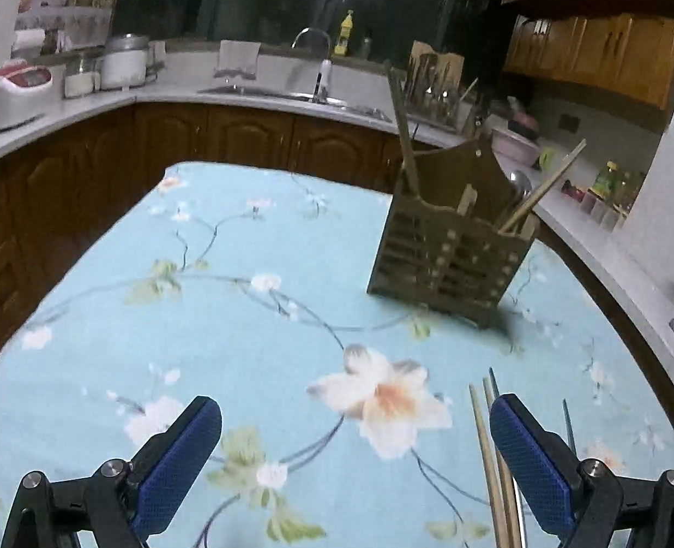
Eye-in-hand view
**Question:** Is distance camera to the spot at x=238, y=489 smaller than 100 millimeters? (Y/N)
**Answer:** N

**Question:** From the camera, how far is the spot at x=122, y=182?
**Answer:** approx. 1197 millimeters

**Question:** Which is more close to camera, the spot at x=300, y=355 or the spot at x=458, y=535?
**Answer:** the spot at x=458, y=535

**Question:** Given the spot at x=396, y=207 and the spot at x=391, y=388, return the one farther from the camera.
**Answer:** the spot at x=396, y=207

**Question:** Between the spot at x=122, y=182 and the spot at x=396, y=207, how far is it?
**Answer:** approx. 1364 millimeters

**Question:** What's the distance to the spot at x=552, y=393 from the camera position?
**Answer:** approx. 286 millimeters

